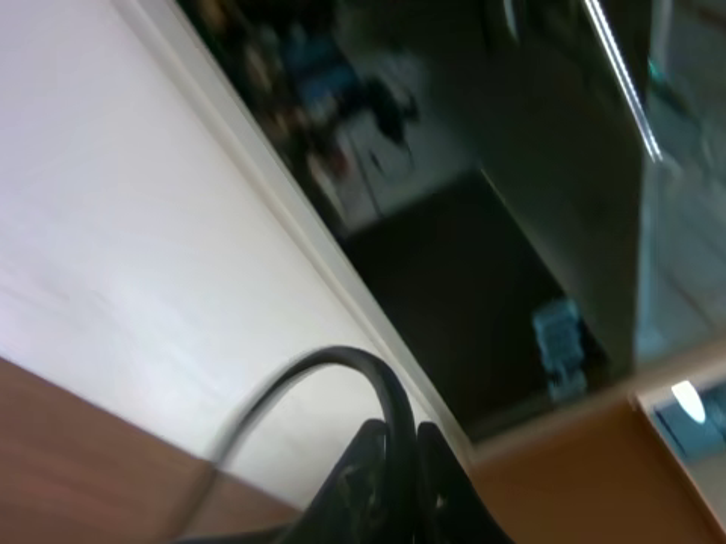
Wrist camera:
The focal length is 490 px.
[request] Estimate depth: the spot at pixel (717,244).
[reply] 2.33 m.
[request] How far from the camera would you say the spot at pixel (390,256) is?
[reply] 1.63 m.
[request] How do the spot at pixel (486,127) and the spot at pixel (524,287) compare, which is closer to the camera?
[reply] The spot at pixel (524,287).
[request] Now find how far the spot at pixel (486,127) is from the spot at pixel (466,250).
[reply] 1.31 m.
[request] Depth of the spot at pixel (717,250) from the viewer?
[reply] 2.35 m.
